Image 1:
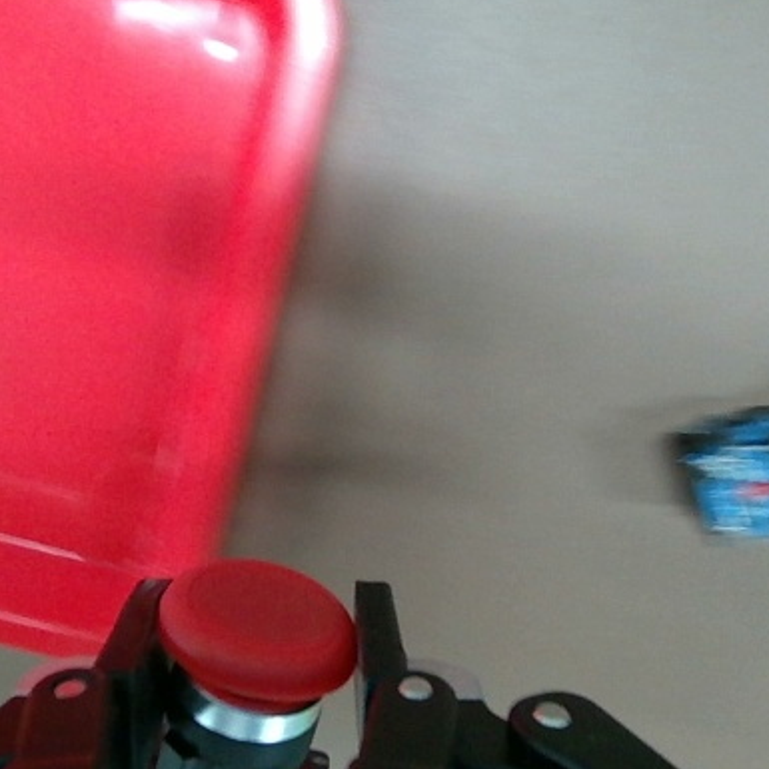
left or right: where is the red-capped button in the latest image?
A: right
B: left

B

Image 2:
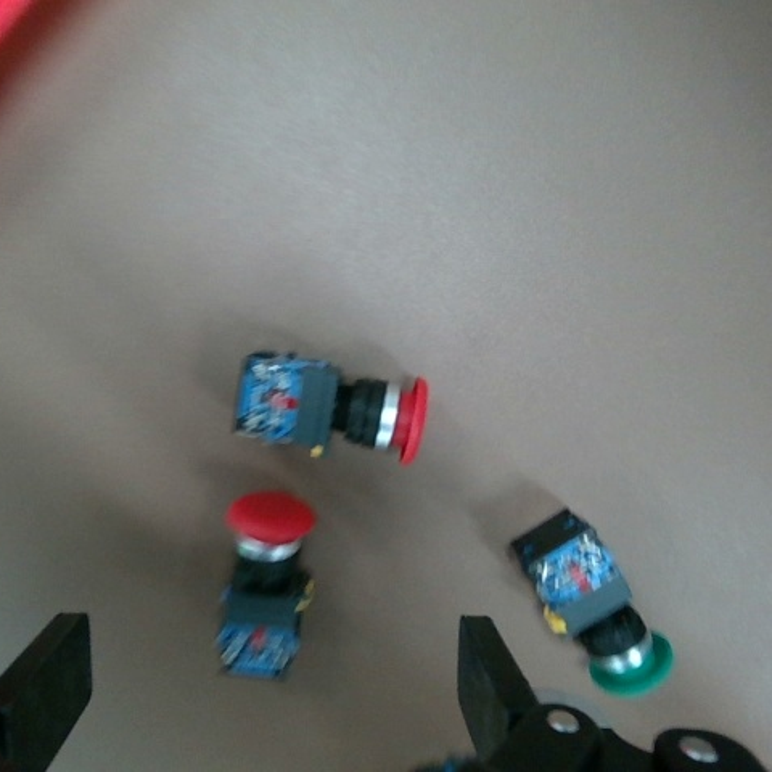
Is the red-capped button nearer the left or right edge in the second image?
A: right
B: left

B

